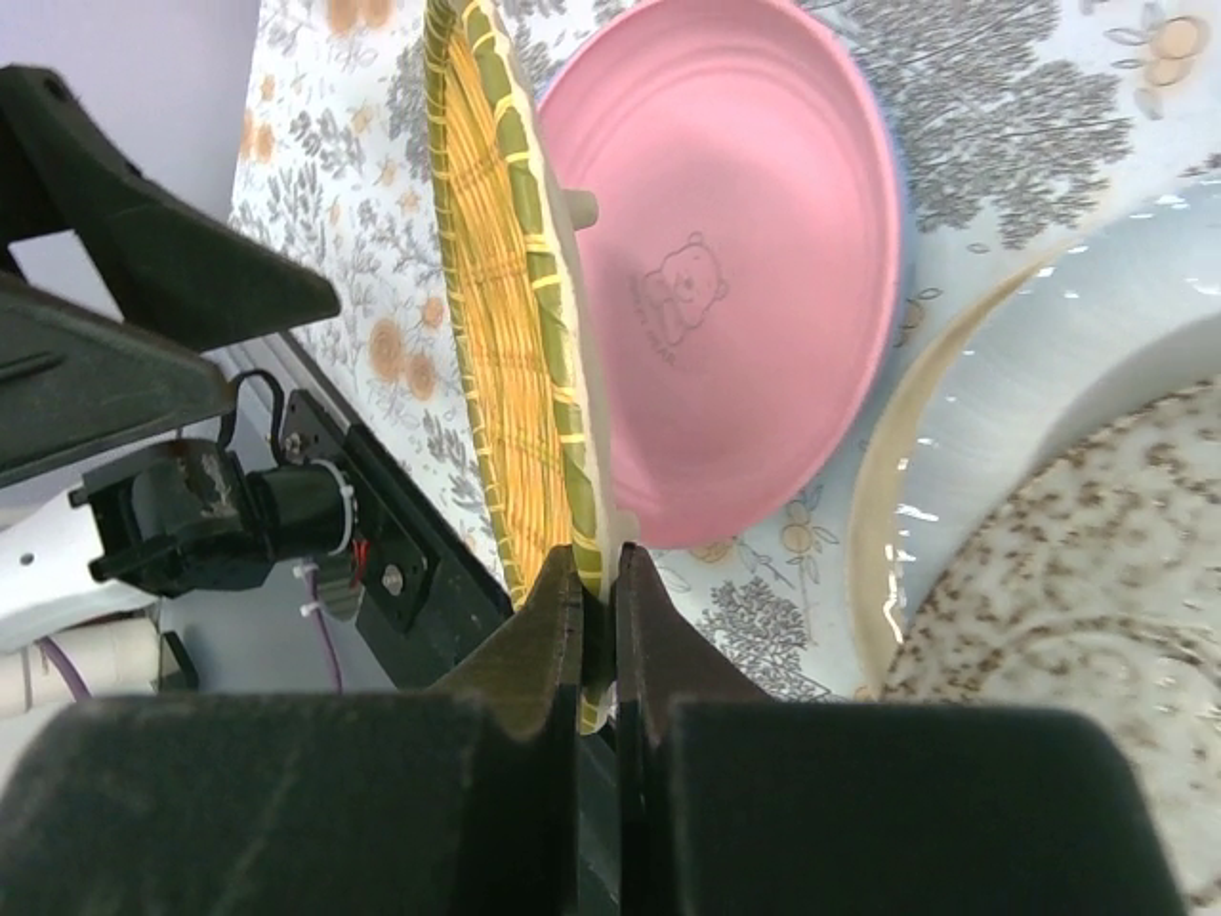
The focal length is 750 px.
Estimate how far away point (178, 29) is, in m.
0.540
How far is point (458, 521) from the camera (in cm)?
43.3
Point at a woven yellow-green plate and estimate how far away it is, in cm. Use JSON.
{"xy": [527, 363], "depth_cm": 18.3}
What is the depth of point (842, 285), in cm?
23.9
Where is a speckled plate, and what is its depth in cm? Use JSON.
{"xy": [1078, 602], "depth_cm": 18.6}
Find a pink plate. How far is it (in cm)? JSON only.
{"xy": [722, 128], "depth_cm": 27.2}
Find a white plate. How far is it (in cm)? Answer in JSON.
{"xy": [1113, 325], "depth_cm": 17.8}
